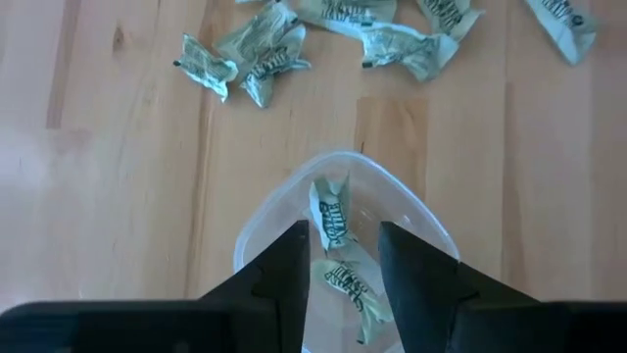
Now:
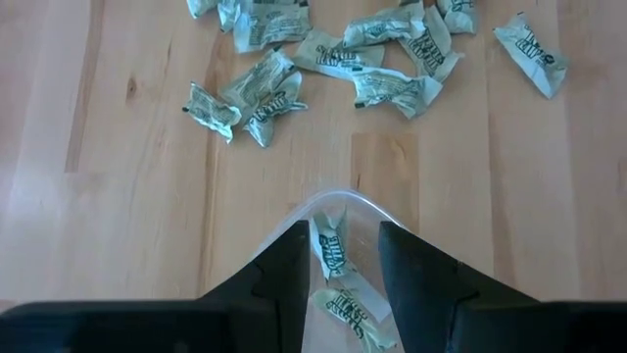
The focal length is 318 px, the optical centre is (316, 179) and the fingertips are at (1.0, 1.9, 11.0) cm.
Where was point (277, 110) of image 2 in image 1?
[278, 67]
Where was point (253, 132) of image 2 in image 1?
[250, 91]
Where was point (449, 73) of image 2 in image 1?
[467, 31]
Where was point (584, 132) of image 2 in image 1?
[609, 103]
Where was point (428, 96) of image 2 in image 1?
[443, 57]
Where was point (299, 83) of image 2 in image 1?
[302, 39]
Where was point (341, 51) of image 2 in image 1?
[349, 4]
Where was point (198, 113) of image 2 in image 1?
[191, 68]
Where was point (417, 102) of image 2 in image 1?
[430, 63]
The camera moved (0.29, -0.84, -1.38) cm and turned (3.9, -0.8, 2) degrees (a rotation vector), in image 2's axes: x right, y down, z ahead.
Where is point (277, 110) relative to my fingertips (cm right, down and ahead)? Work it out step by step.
Same point in image 1: (278, 67)
Lens distortion: small
With the camera's turn undone = (278, 67) rotated by (-3.9, 0.8, -2) degrees = (280, 92)
Shift in y = 92 - 110 = -18 px
Pixels from centre = 92 - 179 = -87 px
Depth = (focal length * move down - pixels from centre * move ahead) / shift = (318 * (-0.84) - (-87) * (-1.38)) / (-18) = (-267.12 - 120.06) / (-18) = -387.18 / (-18) = 21.5 cm
Right of the camera = (x - centre x) * depth / focal length = (277 - 316) * 21.5 / 318 = -2.6 cm
Down from the camera = (y - centre y) * depth / focal length = (110 - 179) * 21.5 / 318 = -4.7 cm
Offset = (right, down, depth) - fingertips = (-2.6, -4.7, 21.5) - (1.0, 1.9, 11.0) = (-3.6, -6.6, 10.5) cm
If I closed now, would that point be between the fingertips? no
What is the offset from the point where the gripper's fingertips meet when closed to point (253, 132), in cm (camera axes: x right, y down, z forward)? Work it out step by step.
Same point in image 1: (250, 91)
Lens distortion: small
With the camera's turn undone = (250, 91) rotated by (-3.9, 0.8, -2) degrees = (253, 116)
Shift in y = 116 - 132 = -16 px
Pixels from centre = 116 - 179 = -63 px
Depth = (focal length * move down - pixels from centre * move ahead) / shift = (318 * (-0.84) - (-63) * (-1.38)) / (-16) = (-267.12 - 86.94) / (-16) = -354.06 / (-16) = 22.1 cm
Right of the camera = (x - centre x) * depth / focal length = (253 - 316) * 22.1 / 318 = -4.4 cm
Down from the camera = (y - centre y) * depth / focal length = (132 - 179) * 22.1 / 318 = -3.3 cm
Offset = (right, down, depth) - fingertips = (-4.4, -3.3, 22.1) - (1.0, 1.9, 11.0) = (-5.4, -5.2, 11.1) cm
If I closed now, would that point be between the fingertips? no
